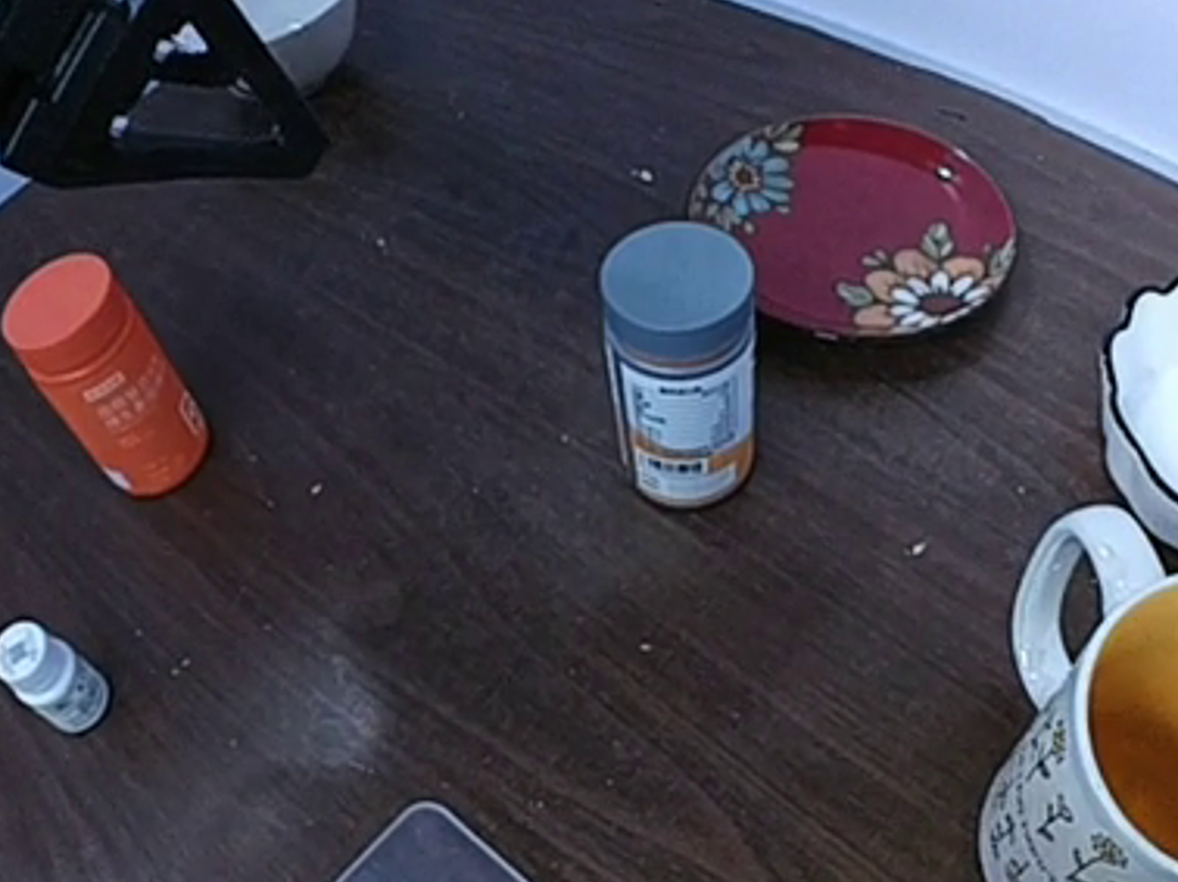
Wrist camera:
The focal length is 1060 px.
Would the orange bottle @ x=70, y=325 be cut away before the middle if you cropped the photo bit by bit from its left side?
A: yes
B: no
A: yes
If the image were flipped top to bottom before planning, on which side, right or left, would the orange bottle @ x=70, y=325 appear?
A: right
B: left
B: left
